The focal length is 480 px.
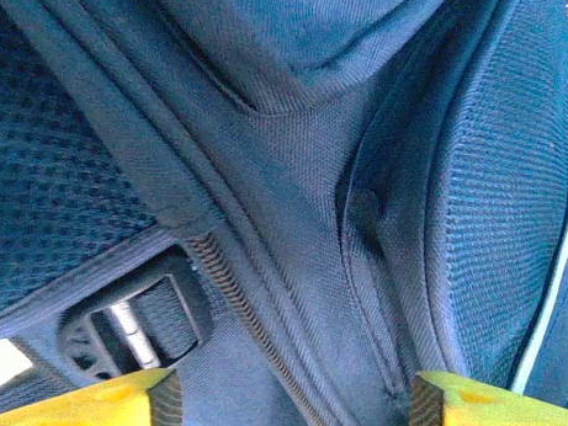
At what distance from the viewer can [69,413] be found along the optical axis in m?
0.073

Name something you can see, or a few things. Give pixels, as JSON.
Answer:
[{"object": "buckle", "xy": [133, 325]}]

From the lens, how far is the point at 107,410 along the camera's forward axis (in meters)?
0.073

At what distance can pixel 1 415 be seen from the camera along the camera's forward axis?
0.237 feet

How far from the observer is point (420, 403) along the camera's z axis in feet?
0.286

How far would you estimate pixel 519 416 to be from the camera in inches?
2.79
